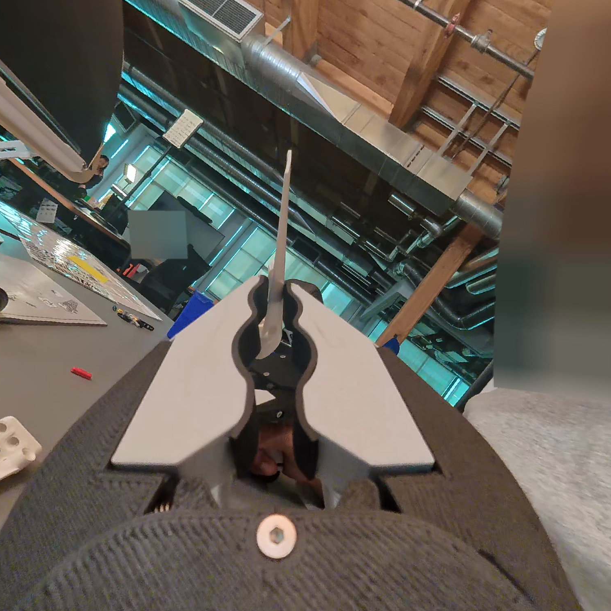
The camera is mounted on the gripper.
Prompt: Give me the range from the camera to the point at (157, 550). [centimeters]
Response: 4.6 cm

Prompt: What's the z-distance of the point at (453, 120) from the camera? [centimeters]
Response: 322.2 cm

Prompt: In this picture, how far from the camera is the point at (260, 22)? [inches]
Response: 111.2 in

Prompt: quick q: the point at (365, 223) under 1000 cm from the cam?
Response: Yes

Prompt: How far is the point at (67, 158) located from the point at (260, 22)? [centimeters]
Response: 329.4 cm

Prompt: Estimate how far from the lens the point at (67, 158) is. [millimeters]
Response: 384 mm

